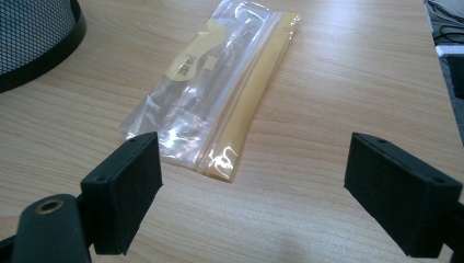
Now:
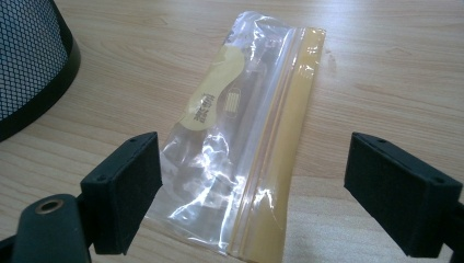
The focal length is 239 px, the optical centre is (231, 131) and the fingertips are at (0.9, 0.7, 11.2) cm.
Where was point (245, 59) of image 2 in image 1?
[226, 33]
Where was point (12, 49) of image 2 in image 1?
[29, 10]
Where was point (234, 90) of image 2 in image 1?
[213, 54]
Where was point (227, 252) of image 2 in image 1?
[193, 168]
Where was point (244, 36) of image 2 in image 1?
[227, 15]
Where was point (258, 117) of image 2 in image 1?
[232, 78]
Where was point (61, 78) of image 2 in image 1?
[69, 40]
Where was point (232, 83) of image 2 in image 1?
[213, 49]
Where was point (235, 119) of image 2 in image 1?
[211, 76]
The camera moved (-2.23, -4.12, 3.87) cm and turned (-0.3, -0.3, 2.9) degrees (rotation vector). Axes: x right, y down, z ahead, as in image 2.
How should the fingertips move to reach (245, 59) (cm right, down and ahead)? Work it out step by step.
Match in image 1: (226, 33)
Lens distortion: small
With the camera's turn undone = (226, 33) rotated by (0.3, 0.3, -2.9) degrees = (222, 32)
Parallax in y = 32 − 59 = -27 px
Pixels from centre = 32 − 131 = -99 px
Depth = (focal length × move down − pixels from centre × move ahead) ÷ parallax = (239 × (-4.12) − (-99) × 3.87) ÷ (-27) = (-984.68 − (-383.13)) ÷ (-27) = -601.55 ÷ (-27) = 22.3 cm
Right of the camera = (x − centre x) × depth ÷ focal length = (245 − 231) × 22.3 ÷ 239 = 1.3 cm
Down from the camera = (y − centre y) × depth ÷ focal length = (59 − 131) × 22.3 ÷ 239 = -6.7 cm
From the fingertips = (right, down, depth) − fingertips = (1.3, -6.7, 22.3) − (0.9, 0.7, 11.2) = (0.4, -7.4, 11.1) cm
Would closing now pinch that exact spot? no
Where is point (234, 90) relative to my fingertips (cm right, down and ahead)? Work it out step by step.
Match in image 1: (213, 54)
Lens distortion: small
With the camera's turn undone = (213, 54) rotated by (0.3, 0.3, -2.9) degrees = (210, 54)
Parallax in y = 54 − 90 = -36 px
Pixels from centre = 54 − 131 = -77 px
Depth = (focal length × move down − pixels from centre × move ahead) ÷ parallax = (239 × (-4.12) − (-77) × 3.87) ÷ (-36) = (-984.68 − (-297.99)) ÷ (-36) = -686.69 ÷ (-36) = 19.1 cm
Right of the camera = (x − centre x) × depth ÷ focal length = (234 − 231) × 19.1 ÷ 239 = 0.2 cm
Down from the camera = (y − centre y) × depth ÷ focal length = (90 − 131) × 19.1 ÷ 239 = -3.3 cm
From the fingertips = (right, down, depth) − fingertips = (0.2, -3.3, 19.1) − (0.9, 0.7, 11.2) = (-0.7, -4.0, 7.9) cm
Would closing now pinch that exact spot? no
